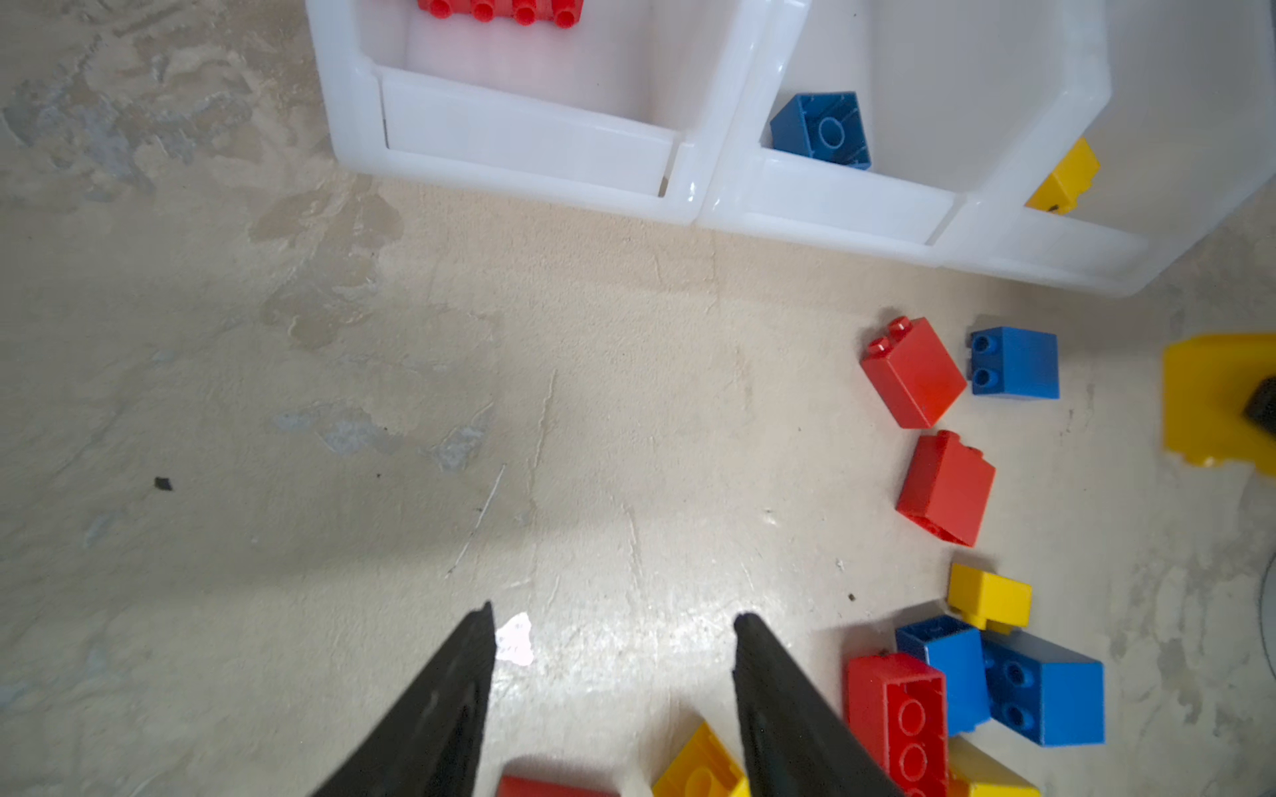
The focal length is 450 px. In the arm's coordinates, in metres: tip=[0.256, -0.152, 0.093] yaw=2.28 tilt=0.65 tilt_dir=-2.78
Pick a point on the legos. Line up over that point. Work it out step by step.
Legos: at (911, 376)
Where the gripper would land: (557, 557)
Error right in the picture: about 0.160 m
Error up in the picture: about 0.070 m
Picture right, in the arm's axes = (cos(yaw), sin(yaw)) = (cos(2.28), sin(2.28)) = (-0.651, 0.759)
Picture up, in the arm's axes = (-sin(yaw), cos(yaw)) = (-0.759, -0.651)
Move = error right * picture right + error up * picture up = 0.160 * (-0.651, 0.759) + 0.070 * (-0.759, -0.651) = (-0.157, 0.076) m
New position = tip + move = (0.256, -0.152) + (-0.157, 0.076) = (0.099, -0.076) m
Distance to move = sqrt((-0.157)^2 + 0.076^2) = 0.174 m
Lined up before the move (within 0.02 m)? 0.174 >= 0.02, so no
